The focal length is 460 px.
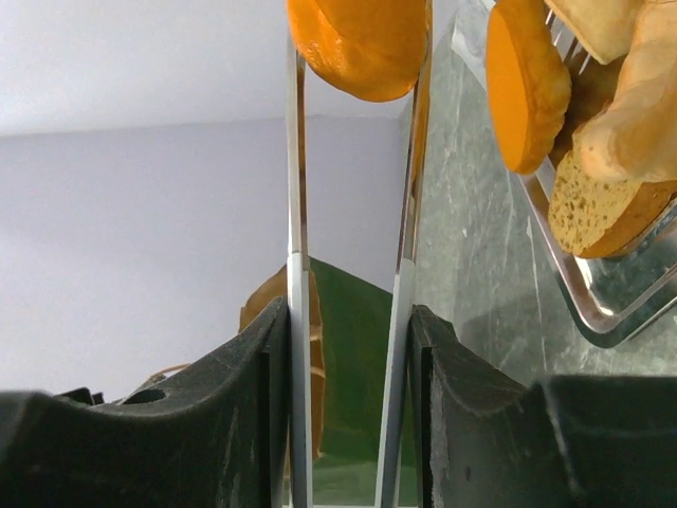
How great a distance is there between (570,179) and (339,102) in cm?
65.9

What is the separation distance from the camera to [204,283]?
3.052ft

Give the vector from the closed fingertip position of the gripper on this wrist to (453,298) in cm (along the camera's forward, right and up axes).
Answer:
(51.9, 16.4, -4.9)

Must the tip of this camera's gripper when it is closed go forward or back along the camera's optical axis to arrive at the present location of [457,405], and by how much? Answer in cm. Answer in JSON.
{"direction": "back", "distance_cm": 8.8}

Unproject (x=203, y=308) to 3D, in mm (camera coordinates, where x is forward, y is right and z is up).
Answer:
(927, -263, -107)

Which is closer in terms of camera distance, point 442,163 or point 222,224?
point 442,163

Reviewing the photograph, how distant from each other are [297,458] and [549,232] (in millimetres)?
311

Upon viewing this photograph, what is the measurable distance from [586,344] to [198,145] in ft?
2.686

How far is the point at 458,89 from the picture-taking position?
563 mm

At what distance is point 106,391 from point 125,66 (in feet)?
1.969

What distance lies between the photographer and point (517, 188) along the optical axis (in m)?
0.431

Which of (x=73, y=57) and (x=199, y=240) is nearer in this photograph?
(x=73, y=57)

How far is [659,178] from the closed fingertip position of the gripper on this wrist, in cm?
14.5

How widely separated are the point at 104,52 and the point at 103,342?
534 millimetres

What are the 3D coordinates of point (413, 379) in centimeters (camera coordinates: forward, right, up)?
(11.5, 1.9, -3.2)

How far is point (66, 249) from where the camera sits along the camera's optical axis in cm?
92.6

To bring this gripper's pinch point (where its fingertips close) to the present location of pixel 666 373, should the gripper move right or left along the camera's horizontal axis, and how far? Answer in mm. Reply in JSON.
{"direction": "right", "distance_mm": 188}

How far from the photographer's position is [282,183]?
37.20 inches

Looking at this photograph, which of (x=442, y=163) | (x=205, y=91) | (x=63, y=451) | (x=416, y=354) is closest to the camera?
(x=63, y=451)

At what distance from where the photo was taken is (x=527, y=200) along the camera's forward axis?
1.354 feet

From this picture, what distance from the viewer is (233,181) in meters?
0.942

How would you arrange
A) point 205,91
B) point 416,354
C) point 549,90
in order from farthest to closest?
1. point 205,91
2. point 549,90
3. point 416,354

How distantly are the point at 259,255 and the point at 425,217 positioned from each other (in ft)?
1.141

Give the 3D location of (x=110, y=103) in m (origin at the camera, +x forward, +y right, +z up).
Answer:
(0.821, -0.392, 0.260)

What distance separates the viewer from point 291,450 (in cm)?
11.9

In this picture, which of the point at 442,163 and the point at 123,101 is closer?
the point at 442,163

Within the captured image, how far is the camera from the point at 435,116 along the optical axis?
2.219 feet
